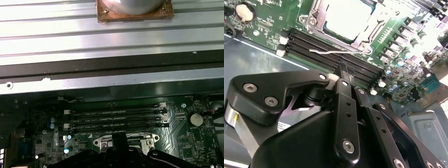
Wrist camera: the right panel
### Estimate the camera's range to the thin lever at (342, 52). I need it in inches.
8.0 inches from the camera.

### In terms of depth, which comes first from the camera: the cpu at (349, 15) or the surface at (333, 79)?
It's the surface at (333, 79).

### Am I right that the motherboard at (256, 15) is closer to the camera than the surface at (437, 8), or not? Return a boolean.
False

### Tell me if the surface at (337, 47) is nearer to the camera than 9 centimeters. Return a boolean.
False

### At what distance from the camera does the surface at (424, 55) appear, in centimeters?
It's about 20.1 centimeters away.

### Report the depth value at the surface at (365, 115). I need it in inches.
3.8 inches, roughly.

